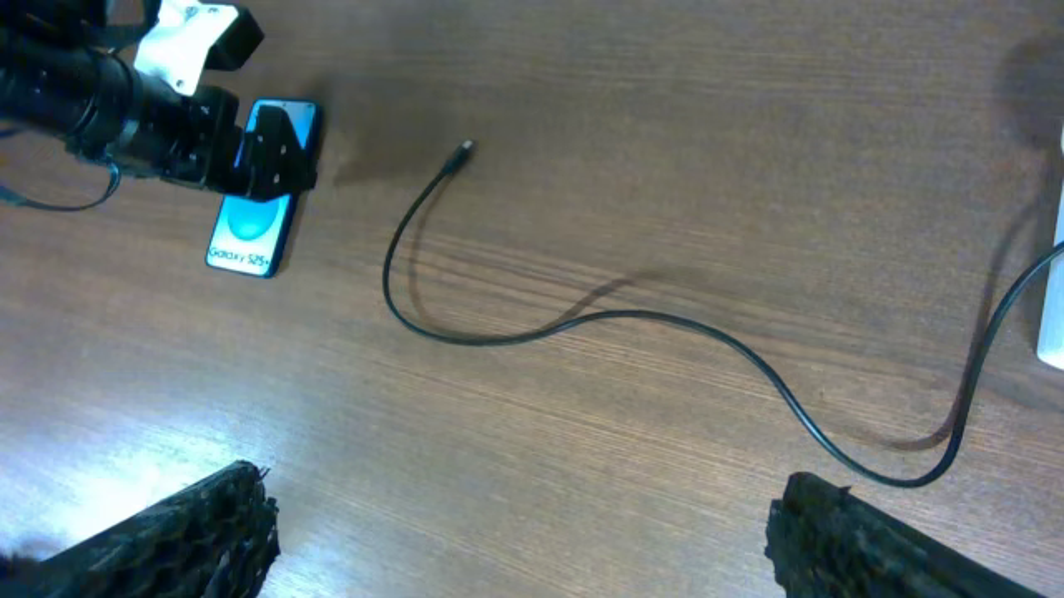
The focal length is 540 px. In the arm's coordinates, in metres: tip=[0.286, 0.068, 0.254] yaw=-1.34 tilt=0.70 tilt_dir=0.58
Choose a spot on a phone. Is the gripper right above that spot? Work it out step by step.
Phone: pixel (245, 249)
Going straight down, the gripper lands at: (642, 439)
Error right in the picture ≈ -0.324 m
Error up in the picture ≈ 0.149 m
Picture right, in the arm's axes = (cos(yaw), sin(yaw)) = (cos(-1.34), sin(-1.34)) = (0.229, -0.973)
Picture up, in the arm's axes = (-sin(yaw), cos(yaw)) = (0.973, 0.229)
Move = error right × picture right + error up × picture up = -0.324 × (0.229, -0.973) + 0.149 × (0.973, 0.229) = (0.071, 0.349) m
Goal = tip + move = (0.286, 0.068) + (0.071, 0.349) = (0.357, 0.417) m
Distance to move = √(0.071² + 0.349²) = 0.356 m
Lined up (within 0.02 m)? 0.356 ≥ 0.02, so no
